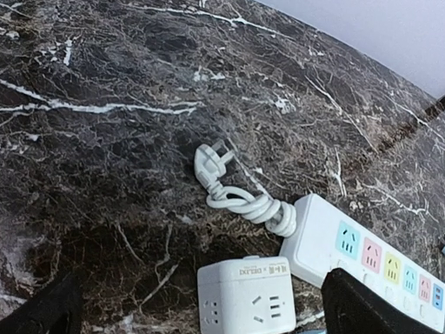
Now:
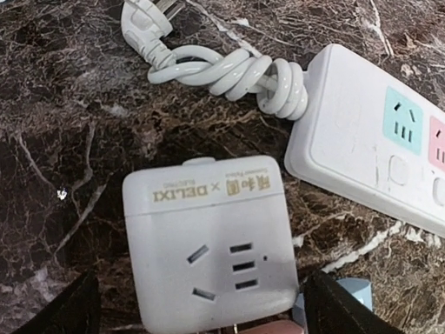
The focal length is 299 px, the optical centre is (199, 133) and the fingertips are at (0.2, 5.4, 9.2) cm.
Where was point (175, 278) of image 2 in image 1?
[246, 311]
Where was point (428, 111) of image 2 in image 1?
[363, 234]
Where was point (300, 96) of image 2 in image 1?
[292, 225]
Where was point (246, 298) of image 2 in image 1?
[276, 322]
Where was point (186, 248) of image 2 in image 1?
[252, 297]
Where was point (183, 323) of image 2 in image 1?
out of view
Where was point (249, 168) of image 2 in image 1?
[278, 261]
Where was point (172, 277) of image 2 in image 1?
[245, 311]
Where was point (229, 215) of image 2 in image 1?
[270, 283]
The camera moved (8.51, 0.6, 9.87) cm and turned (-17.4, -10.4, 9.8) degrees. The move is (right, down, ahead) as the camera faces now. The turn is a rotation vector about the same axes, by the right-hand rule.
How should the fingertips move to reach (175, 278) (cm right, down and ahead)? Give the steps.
Match in image 1: (246, 311)
Lens distortion: too large to triangulate
Depth ~ 8.6 cm
Right of the camera ~ -0.8 cm
Down from the camera ~ 4.6 cm
Offset = (right, down, depth) - fingertips = (-0.8, 4.6, 8.6) - (0.2, 5.4, 9.2) = (-1.0, -0.8, -0.6) cm
Between the fingers? maybe
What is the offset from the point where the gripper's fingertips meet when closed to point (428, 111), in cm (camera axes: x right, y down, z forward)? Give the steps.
Match in image 1: (363, 234)
Lens distortion: too large to triangulate
Depth ~ 15.5 cm
Right of the camera ~ 14.9 cm
Down from the camera ~ -1.4 cm
Offset = (right, down, depth) - fingertips = (14.9, -1.4, 15.5) - (0.2, 5.4, 9.2) = (14.7, -6.8, 6.3) cm
Between the fingers? no
